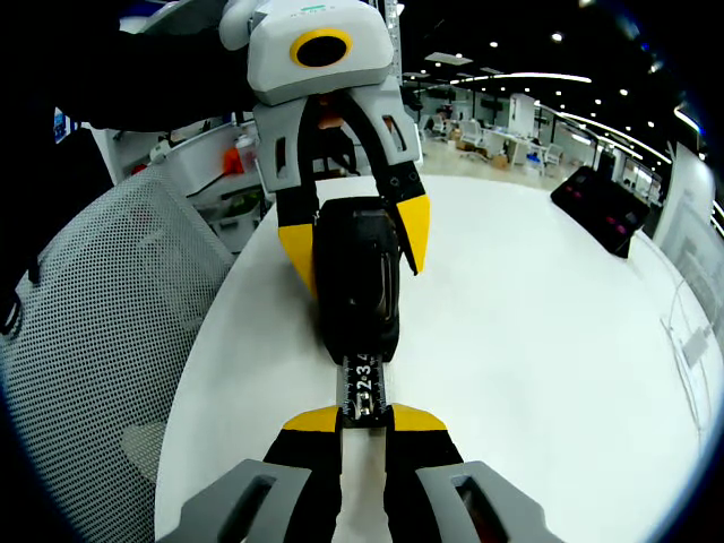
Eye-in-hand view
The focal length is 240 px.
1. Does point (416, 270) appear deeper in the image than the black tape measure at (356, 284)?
yes
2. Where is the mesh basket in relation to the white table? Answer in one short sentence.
The mesh basket is next to the white table, on its left side.
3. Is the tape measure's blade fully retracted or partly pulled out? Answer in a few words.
Partly pulled out.
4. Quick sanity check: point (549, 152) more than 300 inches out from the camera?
no
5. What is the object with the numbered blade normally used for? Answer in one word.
Measuring
